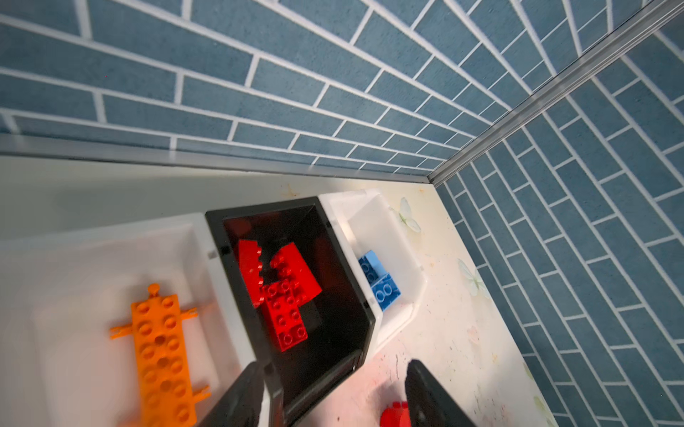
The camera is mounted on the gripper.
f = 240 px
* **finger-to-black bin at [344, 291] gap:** 16.2 centimeters
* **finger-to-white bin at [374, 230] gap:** 27.9 centimeters
